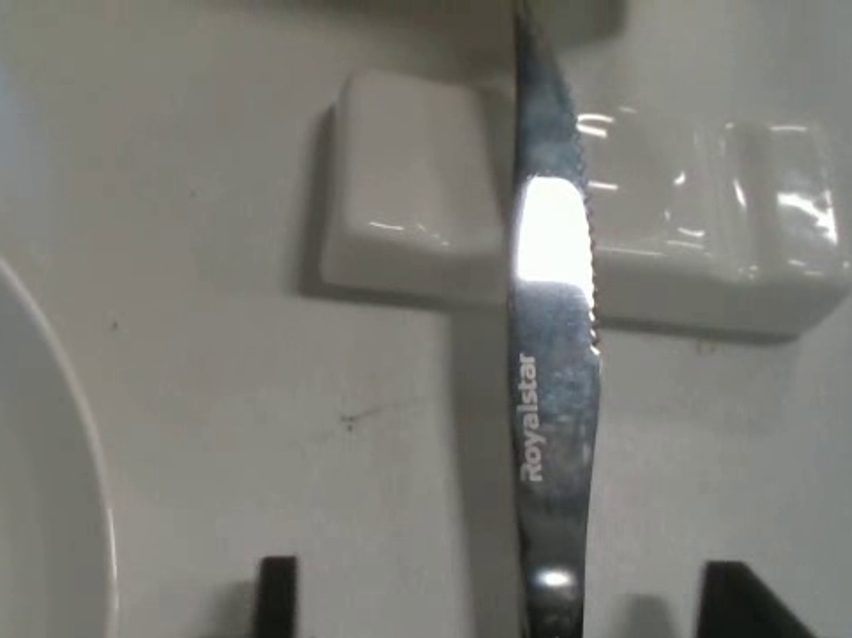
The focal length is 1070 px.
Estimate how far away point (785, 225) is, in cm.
21.2
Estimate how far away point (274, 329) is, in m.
0.21
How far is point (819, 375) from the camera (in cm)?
22.5
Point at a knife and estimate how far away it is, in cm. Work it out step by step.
Pixel: (547, 405)
Edge pixels: (509, 384), (598, 384)
Span in the image = 598 - 509 = 89 px
True span: about 1.6 cm
Distance from the camera = focal length * true span / span in the image = 1070 * 1.6 / 89 = 19.2 cm
